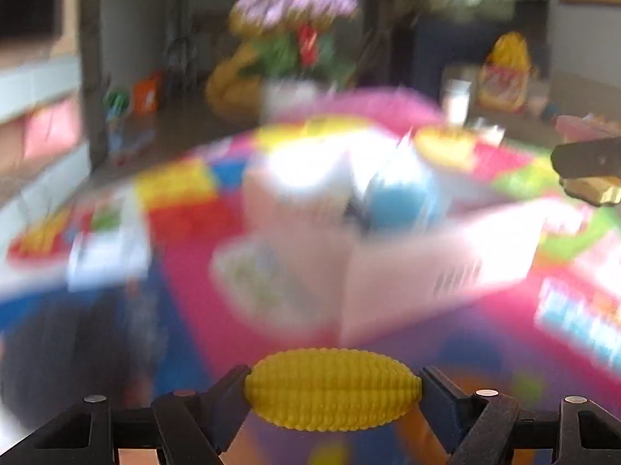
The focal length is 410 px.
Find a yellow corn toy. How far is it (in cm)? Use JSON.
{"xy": [333, 388], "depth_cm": 12.7}
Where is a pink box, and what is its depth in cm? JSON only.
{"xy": [418, 265], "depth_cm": 26.1}
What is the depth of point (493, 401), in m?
0.095
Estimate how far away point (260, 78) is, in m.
1.213
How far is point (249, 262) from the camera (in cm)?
34.2
